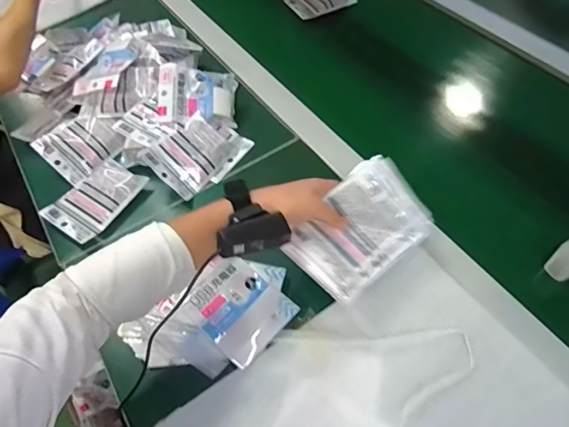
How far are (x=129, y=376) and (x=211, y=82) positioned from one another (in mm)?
456

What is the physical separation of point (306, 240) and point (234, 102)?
1.143 ft

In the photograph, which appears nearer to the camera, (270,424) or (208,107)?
(270,424)

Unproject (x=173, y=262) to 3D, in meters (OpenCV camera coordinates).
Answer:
(-0.109, 0.048, 0.422)

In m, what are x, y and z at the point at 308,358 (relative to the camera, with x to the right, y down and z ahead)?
(0.027, 0.164, 0.487)

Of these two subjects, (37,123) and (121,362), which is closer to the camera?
(121,362)

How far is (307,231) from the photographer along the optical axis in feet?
1.625

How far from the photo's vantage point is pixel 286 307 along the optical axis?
51.1cm

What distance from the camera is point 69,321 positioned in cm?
35.9

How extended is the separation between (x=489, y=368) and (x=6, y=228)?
0.926m

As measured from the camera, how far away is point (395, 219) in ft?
1.651

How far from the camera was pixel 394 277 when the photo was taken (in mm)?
540

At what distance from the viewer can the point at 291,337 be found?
1.635ft

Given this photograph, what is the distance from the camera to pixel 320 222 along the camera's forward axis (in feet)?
1.641

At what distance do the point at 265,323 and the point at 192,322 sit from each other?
8.8 centimetres

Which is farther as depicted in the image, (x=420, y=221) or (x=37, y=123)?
(x=37, y=123)

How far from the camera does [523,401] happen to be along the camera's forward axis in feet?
1.469

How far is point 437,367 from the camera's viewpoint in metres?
0.469

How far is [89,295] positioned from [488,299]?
47.1 centimetres

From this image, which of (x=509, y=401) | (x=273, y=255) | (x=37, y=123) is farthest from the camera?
(x=37, y=123)

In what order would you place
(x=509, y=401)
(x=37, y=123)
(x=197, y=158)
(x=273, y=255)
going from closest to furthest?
1. (x=509, y=401)
2. (x=273, y=255)
3. (x=197, y=158)
4. (x=37, y=123)

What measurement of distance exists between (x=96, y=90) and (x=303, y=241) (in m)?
0.445

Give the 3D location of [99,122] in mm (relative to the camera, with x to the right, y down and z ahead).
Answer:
(-300, -147, 699)
